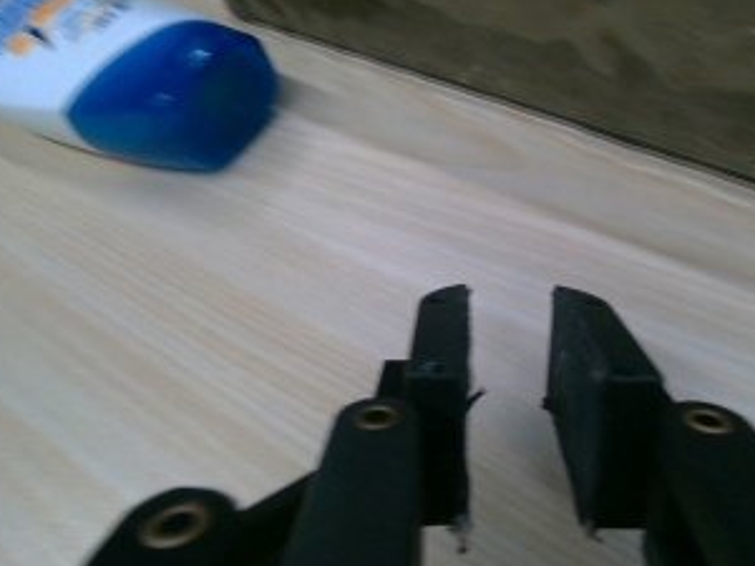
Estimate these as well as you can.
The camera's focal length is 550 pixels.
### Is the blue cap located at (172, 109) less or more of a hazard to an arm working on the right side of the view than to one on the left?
less

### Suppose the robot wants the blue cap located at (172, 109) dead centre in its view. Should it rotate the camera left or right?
left

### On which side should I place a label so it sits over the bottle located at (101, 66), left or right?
left

